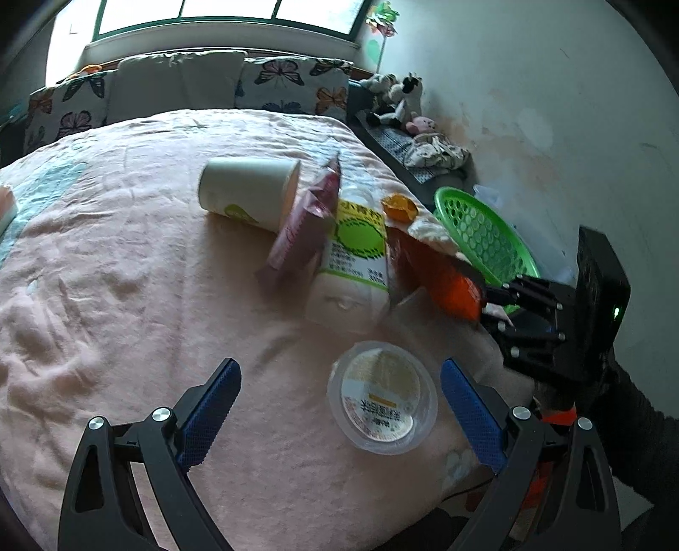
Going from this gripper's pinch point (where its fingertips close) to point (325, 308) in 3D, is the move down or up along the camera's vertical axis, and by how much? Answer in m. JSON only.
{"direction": "up", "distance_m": 0.021}

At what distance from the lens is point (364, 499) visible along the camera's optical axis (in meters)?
0.122

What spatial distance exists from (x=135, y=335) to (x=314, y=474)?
148 mm

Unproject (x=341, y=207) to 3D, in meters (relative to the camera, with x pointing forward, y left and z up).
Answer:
(0.223, -0.003, 0.072)

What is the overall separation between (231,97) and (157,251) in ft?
3.403

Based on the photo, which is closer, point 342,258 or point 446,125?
point 342,258

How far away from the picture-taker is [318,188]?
0.179m

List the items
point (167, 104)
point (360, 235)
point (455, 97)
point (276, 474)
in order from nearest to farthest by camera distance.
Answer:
1. point (276, 474)
2. point (360, 235)
3. point (167, 104)
4. point (455, 97)

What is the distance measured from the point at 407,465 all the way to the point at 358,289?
12.7 cm

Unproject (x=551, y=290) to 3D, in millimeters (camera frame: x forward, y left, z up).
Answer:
(199, -215, -2)

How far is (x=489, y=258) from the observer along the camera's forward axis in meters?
0.515

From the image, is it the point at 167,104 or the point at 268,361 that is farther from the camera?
the point at 167,104

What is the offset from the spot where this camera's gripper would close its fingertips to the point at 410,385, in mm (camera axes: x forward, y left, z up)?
(21, -45, -26)

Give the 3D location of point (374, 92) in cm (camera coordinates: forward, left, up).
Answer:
(114.2, -19.7, 109.1)

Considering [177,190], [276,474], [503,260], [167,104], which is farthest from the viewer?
[167,104]

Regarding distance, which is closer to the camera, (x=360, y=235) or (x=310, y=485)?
(x=310, y=485)

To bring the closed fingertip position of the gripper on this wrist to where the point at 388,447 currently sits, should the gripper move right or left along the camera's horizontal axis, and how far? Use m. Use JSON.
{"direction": "right", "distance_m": 0.027}

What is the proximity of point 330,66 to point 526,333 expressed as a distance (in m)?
1.329

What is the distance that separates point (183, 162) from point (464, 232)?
0.545m

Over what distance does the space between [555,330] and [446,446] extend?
0.445 ft

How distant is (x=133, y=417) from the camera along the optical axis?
106 mm

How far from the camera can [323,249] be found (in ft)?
0.599

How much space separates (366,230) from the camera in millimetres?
212

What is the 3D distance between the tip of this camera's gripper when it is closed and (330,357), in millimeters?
51

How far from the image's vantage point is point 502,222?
0.473 m

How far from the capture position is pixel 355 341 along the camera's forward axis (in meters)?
0.193

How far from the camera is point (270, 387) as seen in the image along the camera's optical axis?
153mm
